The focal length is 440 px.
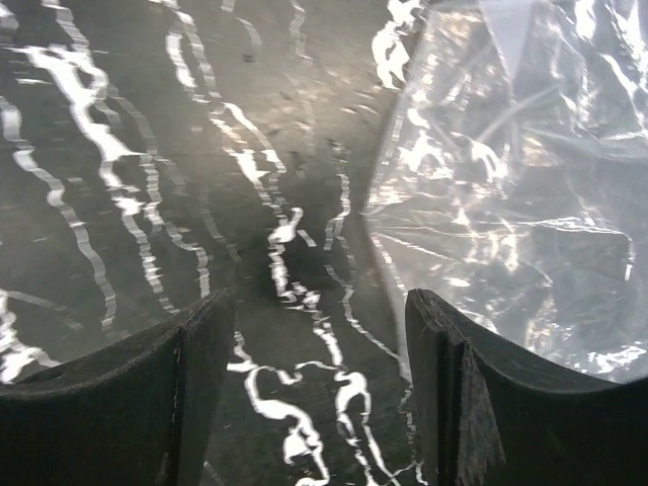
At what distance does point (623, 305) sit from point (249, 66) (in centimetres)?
25.5

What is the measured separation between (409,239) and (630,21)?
0.166m

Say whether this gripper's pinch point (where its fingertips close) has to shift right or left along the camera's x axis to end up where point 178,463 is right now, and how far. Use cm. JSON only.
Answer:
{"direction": "left", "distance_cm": 2.6}

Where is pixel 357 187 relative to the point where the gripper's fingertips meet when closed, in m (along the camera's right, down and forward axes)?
(0.020, -0.048, 0.086)

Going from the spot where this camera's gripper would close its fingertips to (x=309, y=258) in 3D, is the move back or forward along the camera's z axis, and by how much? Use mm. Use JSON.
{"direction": "forward", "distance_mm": 92}

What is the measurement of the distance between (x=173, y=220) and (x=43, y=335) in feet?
0.315

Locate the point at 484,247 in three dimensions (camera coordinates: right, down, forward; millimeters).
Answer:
(91, 3, 245)

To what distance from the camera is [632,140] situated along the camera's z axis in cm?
23.8

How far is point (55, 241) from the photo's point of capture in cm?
23.3

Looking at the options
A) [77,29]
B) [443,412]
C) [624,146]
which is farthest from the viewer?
[624,146]

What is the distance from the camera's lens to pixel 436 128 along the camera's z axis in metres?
0.232

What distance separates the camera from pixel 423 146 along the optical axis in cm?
23.3

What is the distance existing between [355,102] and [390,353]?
141 mm

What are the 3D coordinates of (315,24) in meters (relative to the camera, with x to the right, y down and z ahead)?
(-0.004, -0.109, 0.220)

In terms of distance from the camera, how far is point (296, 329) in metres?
0.248

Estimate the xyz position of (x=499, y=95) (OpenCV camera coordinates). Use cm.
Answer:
(9.4, -7.9, 23.0)

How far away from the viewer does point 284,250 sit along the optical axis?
240 mm

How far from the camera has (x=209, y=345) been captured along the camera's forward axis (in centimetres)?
10.3

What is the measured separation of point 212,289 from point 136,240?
47mm

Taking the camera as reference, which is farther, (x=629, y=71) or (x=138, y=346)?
(x=629, y=71)

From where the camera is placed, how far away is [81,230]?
0.763ft

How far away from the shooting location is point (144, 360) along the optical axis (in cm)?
9.0

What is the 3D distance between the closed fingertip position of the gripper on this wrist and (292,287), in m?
0.096

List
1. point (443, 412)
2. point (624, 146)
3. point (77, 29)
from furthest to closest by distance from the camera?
point (624, 146) > point (77, 29) > point (443, 412)

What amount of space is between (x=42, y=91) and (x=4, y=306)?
11.3 cm

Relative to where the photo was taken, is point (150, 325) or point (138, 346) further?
point (150, 325)

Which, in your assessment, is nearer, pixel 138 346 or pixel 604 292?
pixel 138 346
